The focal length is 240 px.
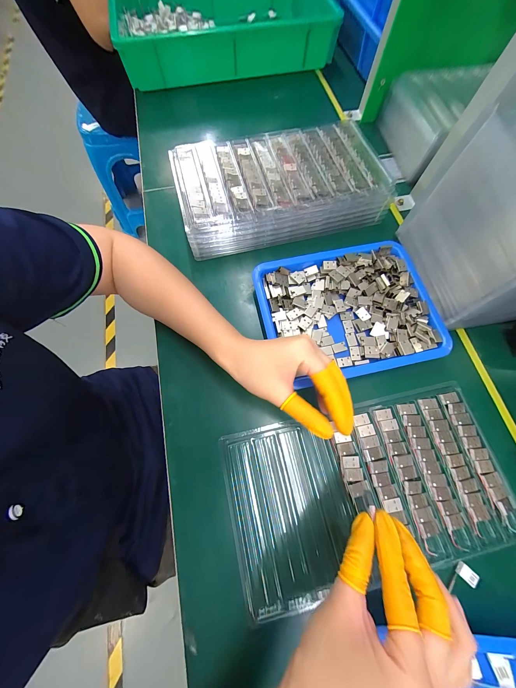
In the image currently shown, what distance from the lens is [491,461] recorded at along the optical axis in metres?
0.260

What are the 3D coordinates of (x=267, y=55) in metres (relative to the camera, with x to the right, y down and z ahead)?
(0.019, -0.574, 0.479)

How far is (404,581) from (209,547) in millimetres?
175

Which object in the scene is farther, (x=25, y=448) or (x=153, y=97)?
(x=153, y=97)

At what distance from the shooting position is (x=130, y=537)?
1.137 feet

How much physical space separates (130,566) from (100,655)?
1.160 meters

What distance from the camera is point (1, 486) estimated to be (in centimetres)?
17.2

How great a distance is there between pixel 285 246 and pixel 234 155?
0.147 m

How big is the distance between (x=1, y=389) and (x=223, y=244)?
0.915 feet

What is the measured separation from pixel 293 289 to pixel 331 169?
0.187 m

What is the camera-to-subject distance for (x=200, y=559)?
0.789 feet

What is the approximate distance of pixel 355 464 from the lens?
259 mm

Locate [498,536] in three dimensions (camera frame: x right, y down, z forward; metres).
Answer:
(0.237, 0.190, 0.237)

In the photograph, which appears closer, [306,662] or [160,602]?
[306,662]

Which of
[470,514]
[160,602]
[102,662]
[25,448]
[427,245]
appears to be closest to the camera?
[25,448]

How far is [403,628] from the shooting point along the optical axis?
14.0 centimetres

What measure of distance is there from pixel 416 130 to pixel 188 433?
667 mm

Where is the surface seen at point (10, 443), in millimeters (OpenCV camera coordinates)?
(-195, 78, 189)

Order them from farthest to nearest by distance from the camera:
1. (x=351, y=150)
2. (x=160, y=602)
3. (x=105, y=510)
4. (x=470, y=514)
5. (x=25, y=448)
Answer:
(x=160, y=602) → (x=351, y=150) → (x=105, y=510) → (x=470, y=514) → (x=25, y=448)

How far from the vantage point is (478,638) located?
20.2cm

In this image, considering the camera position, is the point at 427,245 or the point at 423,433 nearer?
the point at 423,433

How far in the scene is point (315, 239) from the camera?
37.1cm

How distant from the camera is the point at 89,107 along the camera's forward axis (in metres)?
0.977
